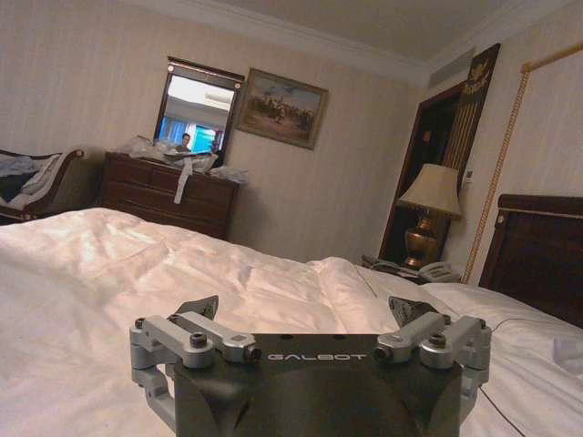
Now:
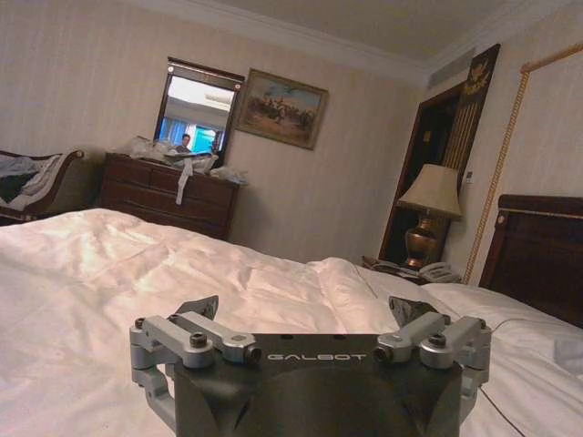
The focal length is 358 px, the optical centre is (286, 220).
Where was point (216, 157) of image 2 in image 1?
[216, 156]
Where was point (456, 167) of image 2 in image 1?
[456, 167]
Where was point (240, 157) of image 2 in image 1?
[239, 156]
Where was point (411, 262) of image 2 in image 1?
[411, 262]
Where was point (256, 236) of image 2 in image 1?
[256, 235]
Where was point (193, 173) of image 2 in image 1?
[193, 172]
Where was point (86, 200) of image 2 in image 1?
[85, 200]
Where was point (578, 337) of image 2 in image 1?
[578, 336]
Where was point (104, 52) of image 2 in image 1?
[104, 51]
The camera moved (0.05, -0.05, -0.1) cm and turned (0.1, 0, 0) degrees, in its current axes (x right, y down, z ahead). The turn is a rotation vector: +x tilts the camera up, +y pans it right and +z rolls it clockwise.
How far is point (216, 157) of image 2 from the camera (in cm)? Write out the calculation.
In image 1: (216, 156)
Lens distortion: small
With the camera's turn undone = (216, 156) rotated by (-0.1, 0, 0) degrees = (216, 157)
Parallax in x = 216 - 216 = 0 px, too small to triangulate
Estimated depth ≈ 331.3 cm
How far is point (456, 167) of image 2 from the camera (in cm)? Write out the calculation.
In image 1: (456, 167)
Lens distortion: small
With the camera's turn undone = (456, 167) rotated by (-0.1, 0, 0) degrees = (456, 168)
Parallax in y = 168 - 167 = 1 px, too small to triangulate
Estimated depth ≈ 265.8 cm
